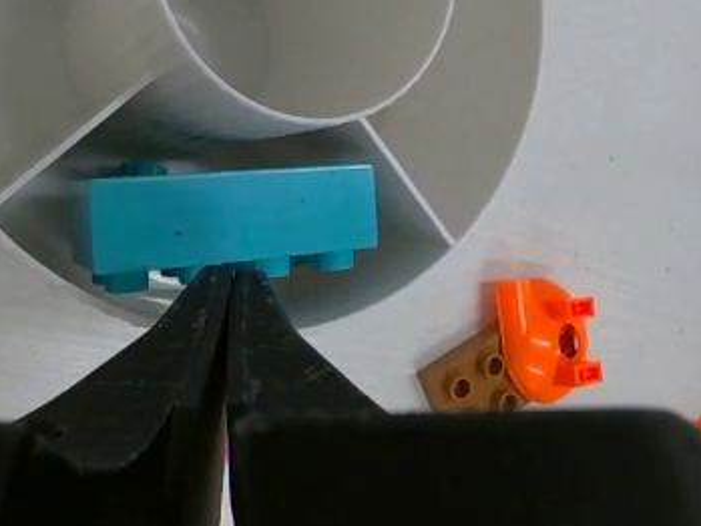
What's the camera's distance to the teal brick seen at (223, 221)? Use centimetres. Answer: Around 16.2 cm.
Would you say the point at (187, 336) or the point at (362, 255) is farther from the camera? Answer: The point at (362, 255).
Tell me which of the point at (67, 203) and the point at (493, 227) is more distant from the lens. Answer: The point at (493, 227).
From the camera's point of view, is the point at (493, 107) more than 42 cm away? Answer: No.
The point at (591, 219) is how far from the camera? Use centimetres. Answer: Around 33.3 cm.
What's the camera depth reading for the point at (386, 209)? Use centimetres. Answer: Around 18.5 cm.
